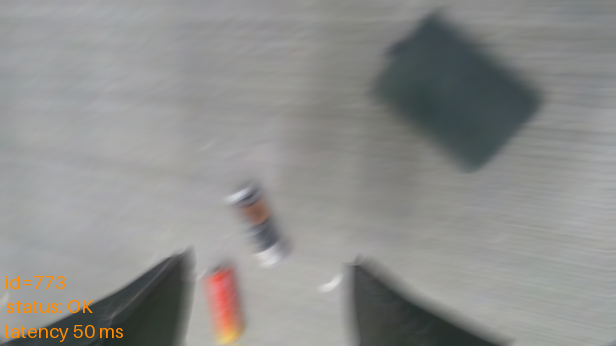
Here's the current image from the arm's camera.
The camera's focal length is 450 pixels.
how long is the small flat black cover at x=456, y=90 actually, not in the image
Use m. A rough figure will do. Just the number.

0.06

